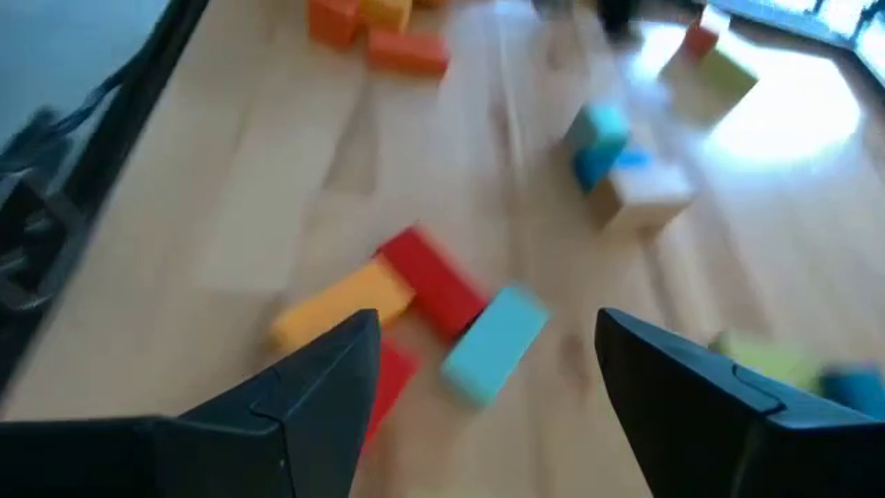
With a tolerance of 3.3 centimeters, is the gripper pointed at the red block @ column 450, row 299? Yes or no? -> No.
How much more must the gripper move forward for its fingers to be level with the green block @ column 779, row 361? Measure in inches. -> Roughly 5.1 inches.
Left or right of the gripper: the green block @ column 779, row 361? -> Right.
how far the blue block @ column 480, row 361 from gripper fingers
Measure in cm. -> Roughly 11.1 centimeters.
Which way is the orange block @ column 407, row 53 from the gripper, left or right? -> Left.
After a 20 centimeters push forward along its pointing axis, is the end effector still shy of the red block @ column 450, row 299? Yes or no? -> No.
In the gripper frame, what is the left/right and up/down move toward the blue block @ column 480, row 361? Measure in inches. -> Right: 0.1 inches / down: 2.7 inches.
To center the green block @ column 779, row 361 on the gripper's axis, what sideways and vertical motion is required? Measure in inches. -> Right: 7.2 inches / down: 3.9 inches.
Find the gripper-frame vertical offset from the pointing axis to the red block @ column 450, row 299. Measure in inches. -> Down: 1.9 inches.
